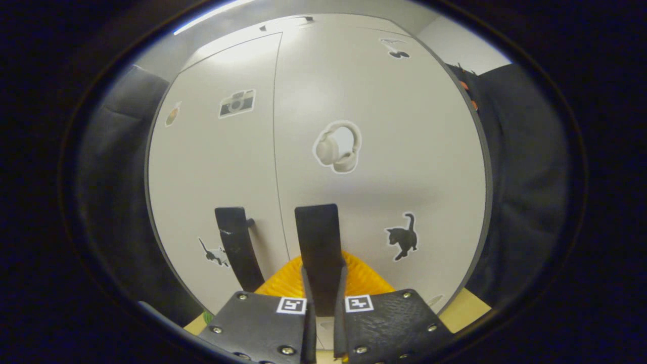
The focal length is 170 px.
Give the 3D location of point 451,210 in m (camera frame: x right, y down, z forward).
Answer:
(0.149, 0.032, 0.146)

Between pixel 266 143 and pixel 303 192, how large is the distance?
0.221 feet

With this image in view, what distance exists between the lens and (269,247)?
154 mm

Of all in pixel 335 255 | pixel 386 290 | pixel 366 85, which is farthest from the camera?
pixel 366 85

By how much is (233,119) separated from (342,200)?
0.16 metres

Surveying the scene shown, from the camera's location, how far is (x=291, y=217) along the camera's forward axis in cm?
15.3

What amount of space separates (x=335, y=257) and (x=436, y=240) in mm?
131

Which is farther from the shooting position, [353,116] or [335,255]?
[353,116]

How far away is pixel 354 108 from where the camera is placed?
0.15m

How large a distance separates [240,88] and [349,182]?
0.614 ft

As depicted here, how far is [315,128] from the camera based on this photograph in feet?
0.49

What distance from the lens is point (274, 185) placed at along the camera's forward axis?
0.497ft

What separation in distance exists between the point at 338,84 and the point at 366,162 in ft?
0.34

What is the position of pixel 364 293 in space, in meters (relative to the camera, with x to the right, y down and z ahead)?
(0.024, 0.073, 0.075)

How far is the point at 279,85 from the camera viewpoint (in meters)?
0.15

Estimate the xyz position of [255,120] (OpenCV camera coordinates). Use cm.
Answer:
(-7.5, -8.0, 15.0)

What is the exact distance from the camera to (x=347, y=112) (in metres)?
0.15

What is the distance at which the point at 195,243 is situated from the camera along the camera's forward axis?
0.16 metres

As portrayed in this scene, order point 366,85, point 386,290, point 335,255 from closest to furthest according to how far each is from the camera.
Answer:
point 386,290 < point 335,255 < point 366,85

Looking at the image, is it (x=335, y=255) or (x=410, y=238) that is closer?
(x=335, y=255)

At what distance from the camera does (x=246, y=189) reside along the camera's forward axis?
0.15 m

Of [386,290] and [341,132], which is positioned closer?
[386,290]

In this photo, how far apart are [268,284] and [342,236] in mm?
89
